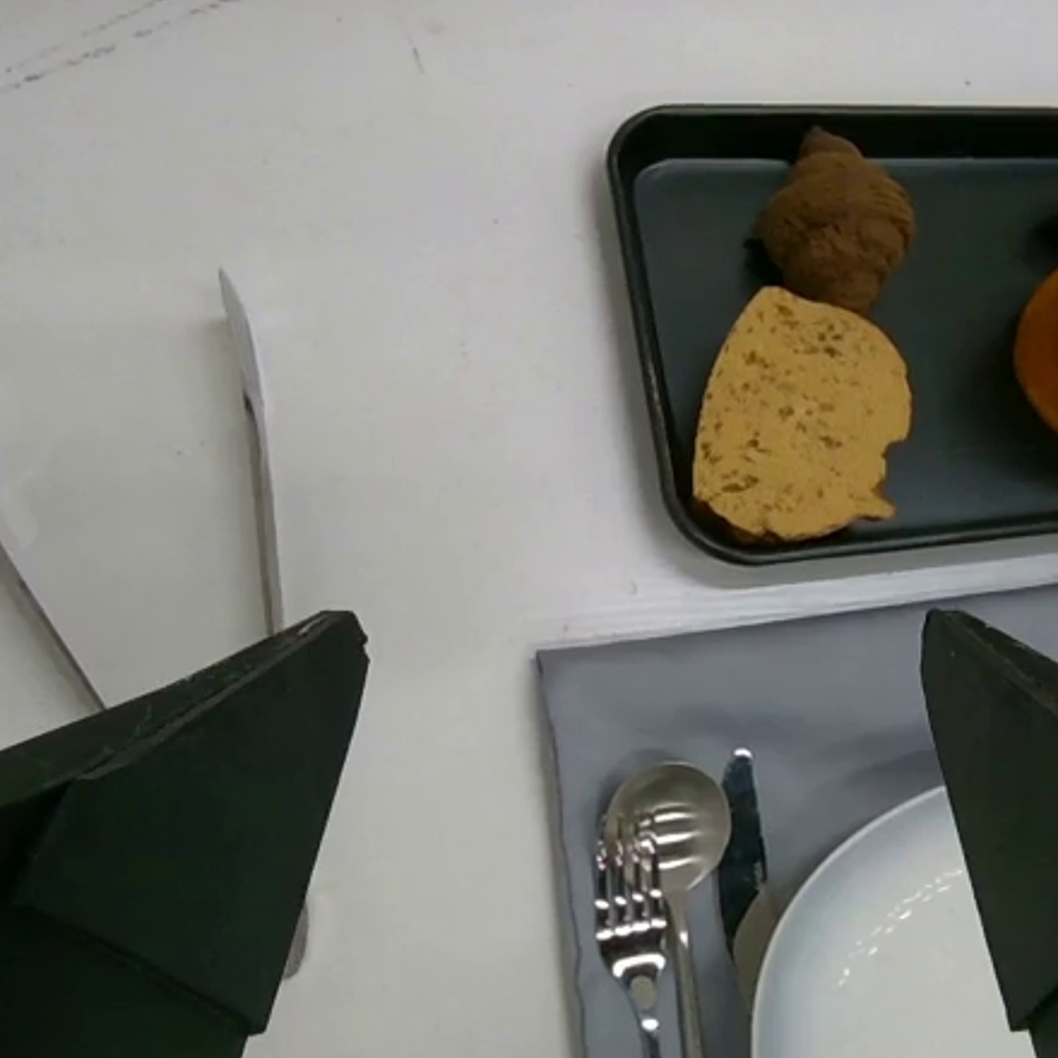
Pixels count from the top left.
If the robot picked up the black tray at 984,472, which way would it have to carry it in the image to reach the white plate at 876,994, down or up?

down

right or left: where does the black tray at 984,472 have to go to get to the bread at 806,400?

left

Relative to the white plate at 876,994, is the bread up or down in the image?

up

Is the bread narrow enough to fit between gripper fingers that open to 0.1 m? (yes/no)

Yes.

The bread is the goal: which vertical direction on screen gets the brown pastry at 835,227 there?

down

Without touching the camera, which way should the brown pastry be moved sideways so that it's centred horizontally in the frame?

left

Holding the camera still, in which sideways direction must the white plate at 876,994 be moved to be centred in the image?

left

